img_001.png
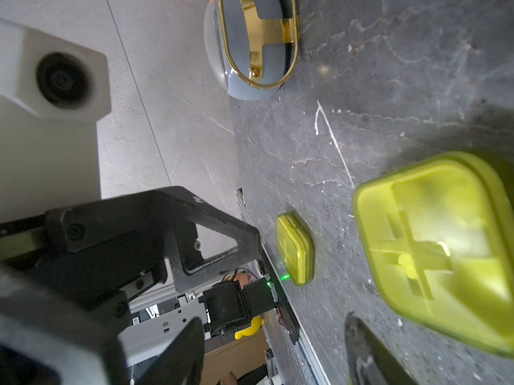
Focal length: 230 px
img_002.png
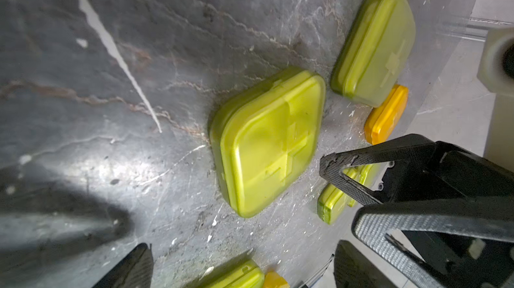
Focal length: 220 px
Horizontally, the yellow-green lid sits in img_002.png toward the right.
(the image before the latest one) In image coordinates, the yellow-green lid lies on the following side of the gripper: right.
